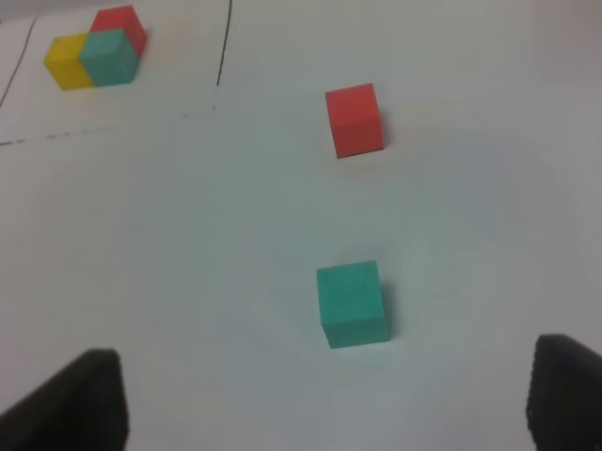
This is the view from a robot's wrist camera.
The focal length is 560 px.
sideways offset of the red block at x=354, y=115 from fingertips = 4.0cm to the right
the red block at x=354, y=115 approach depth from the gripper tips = 35.0cm
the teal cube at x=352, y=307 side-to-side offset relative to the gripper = 2.9cm to the right
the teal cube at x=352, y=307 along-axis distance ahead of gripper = 20.4cm
